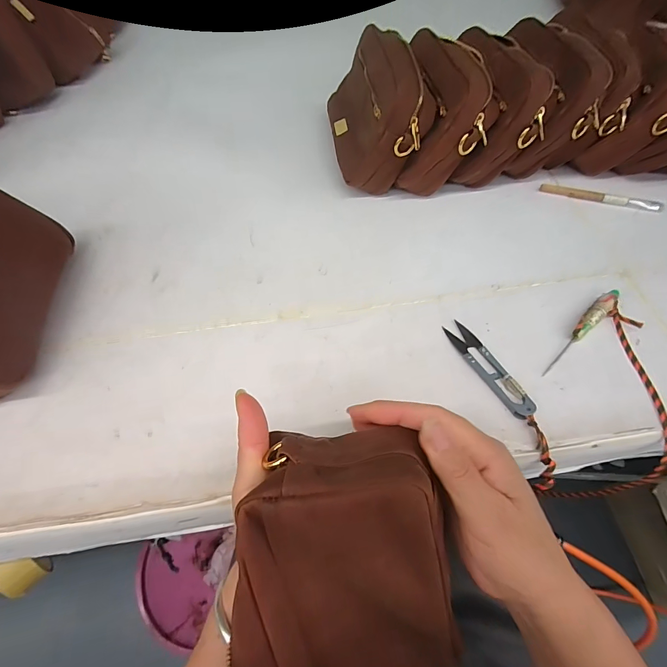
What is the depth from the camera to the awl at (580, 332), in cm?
33.3
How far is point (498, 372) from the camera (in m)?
0.319
